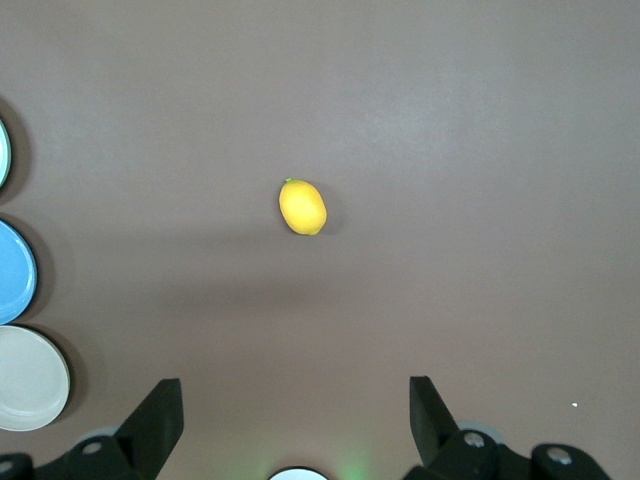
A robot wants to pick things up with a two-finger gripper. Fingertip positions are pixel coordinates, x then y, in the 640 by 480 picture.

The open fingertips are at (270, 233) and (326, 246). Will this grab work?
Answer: No

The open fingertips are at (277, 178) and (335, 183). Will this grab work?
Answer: No

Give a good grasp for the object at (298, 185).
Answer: [[298, 235], [308, 178]]

